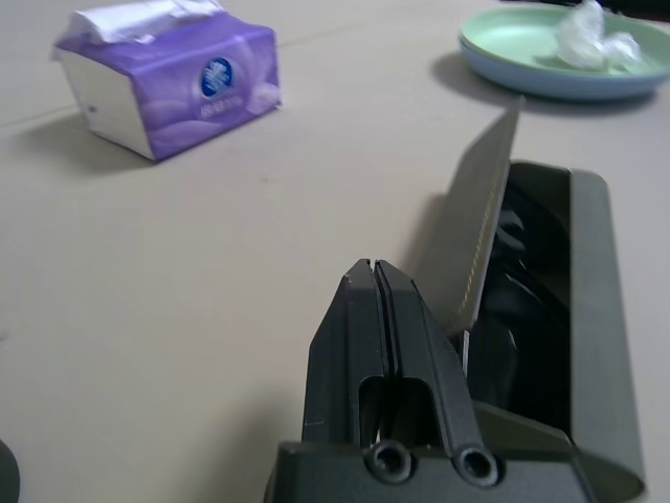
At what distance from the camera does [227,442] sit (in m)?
0.138

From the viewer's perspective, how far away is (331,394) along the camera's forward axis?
0.241ft

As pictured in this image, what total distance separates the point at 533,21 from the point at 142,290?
49.3 cm

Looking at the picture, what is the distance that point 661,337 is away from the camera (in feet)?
0.554

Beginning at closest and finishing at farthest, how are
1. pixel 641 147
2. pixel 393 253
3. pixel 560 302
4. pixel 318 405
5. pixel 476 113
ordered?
pixel 318 405
pixel 560 302
pixel 393 253
pixel 641 147
pixel 476 113

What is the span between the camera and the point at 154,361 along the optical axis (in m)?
0.162

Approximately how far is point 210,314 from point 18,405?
0.074 m

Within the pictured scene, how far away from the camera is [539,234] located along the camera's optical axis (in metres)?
0.194

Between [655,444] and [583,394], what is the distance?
0.139 ft

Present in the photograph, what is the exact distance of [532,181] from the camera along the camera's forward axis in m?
0.220

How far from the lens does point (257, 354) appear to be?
0.164 meters

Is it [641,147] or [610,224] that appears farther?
[641,147]

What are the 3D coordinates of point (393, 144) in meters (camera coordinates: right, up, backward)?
(0.042, 0.079, -0.296)

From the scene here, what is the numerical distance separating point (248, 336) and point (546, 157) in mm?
234

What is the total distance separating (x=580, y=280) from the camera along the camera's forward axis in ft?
0.514

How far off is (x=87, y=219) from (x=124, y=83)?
3.26 inches

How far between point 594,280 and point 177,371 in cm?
16.4

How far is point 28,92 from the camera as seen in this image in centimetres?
37.6

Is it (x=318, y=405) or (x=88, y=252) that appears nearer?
(x=318, y=405)

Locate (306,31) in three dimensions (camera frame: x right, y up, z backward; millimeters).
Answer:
(-37, 289, -532)

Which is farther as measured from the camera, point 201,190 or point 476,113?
point 476,113

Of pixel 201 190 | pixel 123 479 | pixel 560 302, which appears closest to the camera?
pixel 123 479

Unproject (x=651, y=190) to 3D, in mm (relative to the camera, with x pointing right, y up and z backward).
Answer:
(194, 40, -250)
